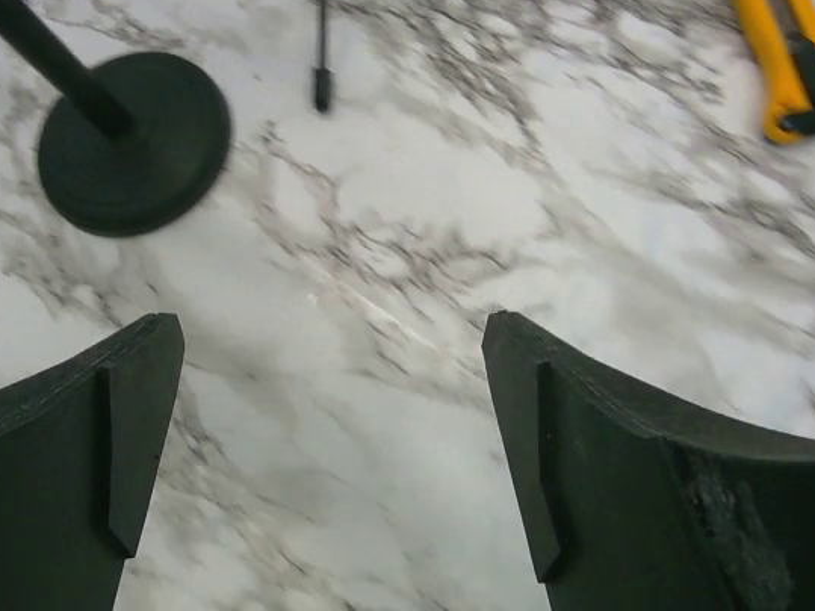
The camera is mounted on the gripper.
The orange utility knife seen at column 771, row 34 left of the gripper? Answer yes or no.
No.
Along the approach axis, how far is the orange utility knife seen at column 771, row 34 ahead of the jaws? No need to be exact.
0.17 metres.
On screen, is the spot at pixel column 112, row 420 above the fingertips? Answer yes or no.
No.
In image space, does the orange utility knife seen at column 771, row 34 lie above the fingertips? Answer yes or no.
Yes.
